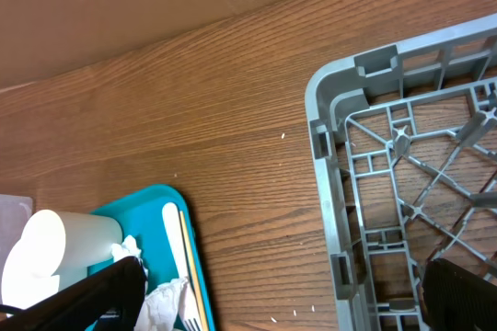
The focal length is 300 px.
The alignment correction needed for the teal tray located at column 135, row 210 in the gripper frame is 7.9 inches left and 5.9 inches down.
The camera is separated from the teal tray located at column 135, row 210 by 15.7 inches.
